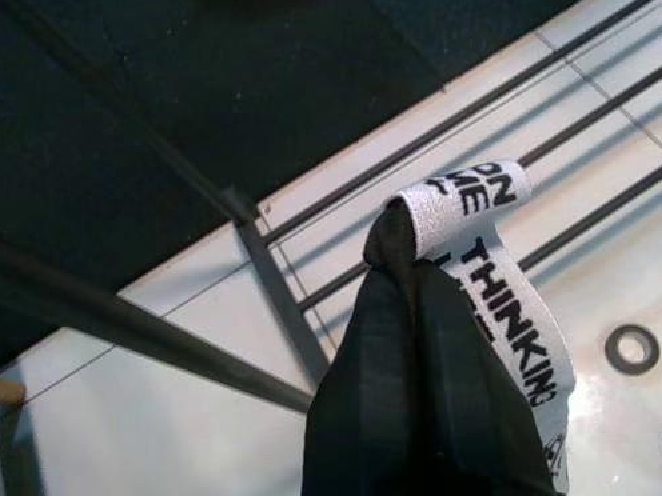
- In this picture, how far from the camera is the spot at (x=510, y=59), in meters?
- The estimated depth of the spot at (x=510, y=59) from the camera is 0.830 m.
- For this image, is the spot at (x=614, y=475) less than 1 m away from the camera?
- Yes
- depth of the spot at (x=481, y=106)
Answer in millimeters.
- The camera is separated from the spot at (x=481, y=106) by 700 mm.
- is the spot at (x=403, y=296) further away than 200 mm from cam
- No
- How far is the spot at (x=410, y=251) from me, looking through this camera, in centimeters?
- The spot at (x=410, y=251) has a depth from the camera of 9.4 cm.
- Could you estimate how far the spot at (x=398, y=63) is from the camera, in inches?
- Along the camera's viewing axis, the spot at (x=398, y=63) is 34.4 in out.
